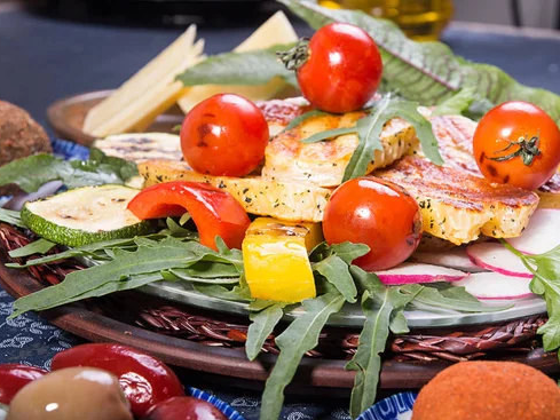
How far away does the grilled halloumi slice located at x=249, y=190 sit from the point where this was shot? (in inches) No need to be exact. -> 22 in.
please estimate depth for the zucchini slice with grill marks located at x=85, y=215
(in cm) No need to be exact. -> 56 cm.
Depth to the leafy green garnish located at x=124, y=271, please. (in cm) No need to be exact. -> 49 cm.
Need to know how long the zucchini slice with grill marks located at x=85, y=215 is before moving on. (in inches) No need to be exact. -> 2 in.
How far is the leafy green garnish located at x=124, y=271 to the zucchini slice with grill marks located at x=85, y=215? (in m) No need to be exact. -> 0.07 m.
